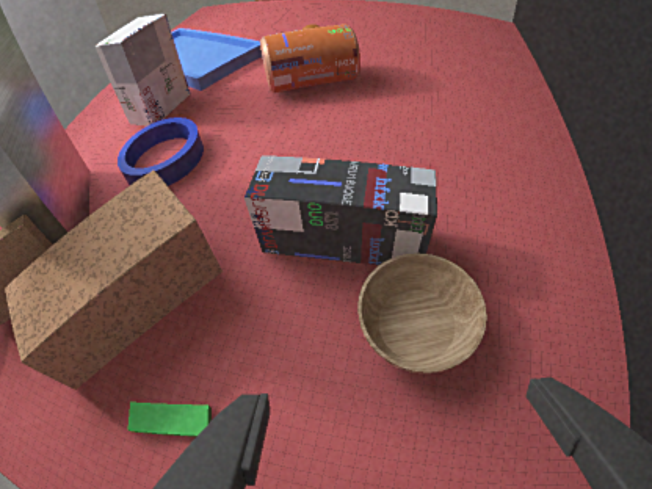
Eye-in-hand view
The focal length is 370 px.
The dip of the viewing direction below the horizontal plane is 54°.
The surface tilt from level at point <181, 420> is 0°.
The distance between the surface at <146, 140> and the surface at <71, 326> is 26 cm.
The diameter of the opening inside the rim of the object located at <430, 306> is 8 cm.
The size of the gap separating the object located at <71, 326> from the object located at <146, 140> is 5 cm.
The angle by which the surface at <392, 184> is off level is 0°.
